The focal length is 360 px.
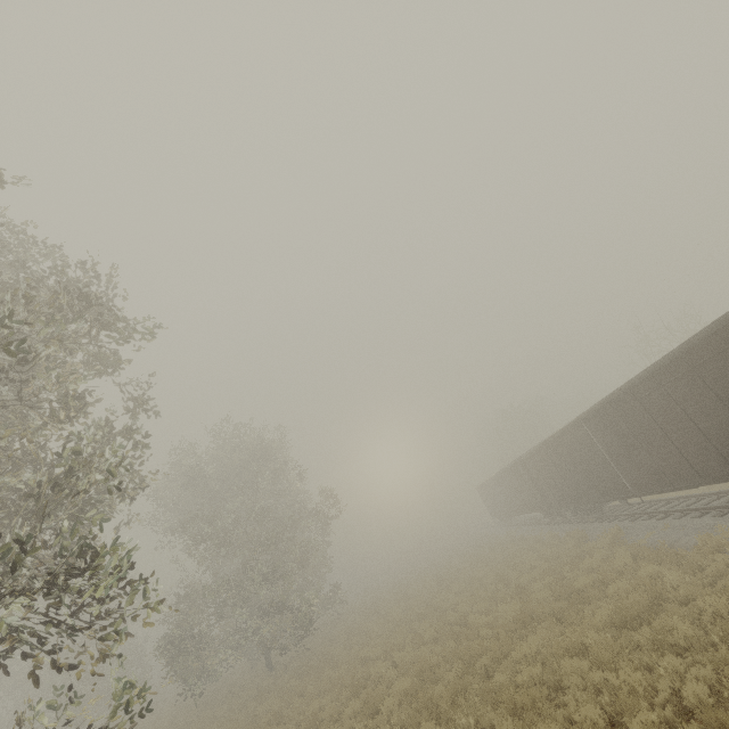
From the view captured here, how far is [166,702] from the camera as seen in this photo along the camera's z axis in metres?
29.4

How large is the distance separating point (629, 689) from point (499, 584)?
11619mm

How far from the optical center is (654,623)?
7387 mm

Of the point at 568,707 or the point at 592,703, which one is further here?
the point at 568,707

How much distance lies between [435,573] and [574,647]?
26040mm

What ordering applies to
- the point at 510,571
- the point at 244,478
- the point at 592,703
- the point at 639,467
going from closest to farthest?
1. the point at 592,703
2. the point at 639,467
3. the point at 510,571
4. the point at 244,478

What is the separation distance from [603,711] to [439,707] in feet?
14.4

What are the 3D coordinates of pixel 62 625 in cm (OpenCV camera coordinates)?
(-500, 433, 603)

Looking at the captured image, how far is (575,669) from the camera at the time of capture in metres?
7.72

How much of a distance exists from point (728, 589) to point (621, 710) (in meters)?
3.36

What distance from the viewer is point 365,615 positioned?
26.2 meters

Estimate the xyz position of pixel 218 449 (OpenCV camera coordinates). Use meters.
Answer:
(-10.64, 6.17, 26.50)

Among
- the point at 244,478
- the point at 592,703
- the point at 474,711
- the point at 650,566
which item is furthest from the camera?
the point at 244,478

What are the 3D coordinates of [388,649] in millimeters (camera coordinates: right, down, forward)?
(1034, 12048, 15391)

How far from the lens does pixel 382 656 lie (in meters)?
15.1

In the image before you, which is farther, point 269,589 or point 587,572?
point 269,589

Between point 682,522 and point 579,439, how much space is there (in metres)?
4.66

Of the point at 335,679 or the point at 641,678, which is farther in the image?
the point at 335,679

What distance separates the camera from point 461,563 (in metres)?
30.3

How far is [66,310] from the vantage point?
10.3 m

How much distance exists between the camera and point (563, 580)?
14.6 metres
